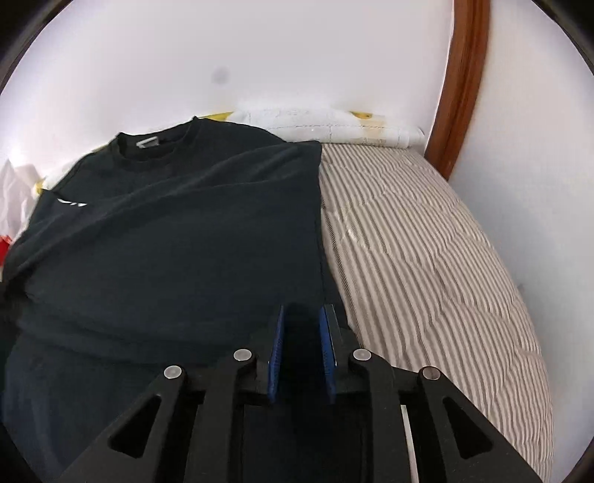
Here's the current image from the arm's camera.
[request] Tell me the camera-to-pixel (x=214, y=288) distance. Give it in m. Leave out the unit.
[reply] 0.142
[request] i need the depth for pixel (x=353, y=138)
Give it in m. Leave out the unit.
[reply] 0.331
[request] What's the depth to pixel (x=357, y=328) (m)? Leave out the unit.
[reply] 0.154
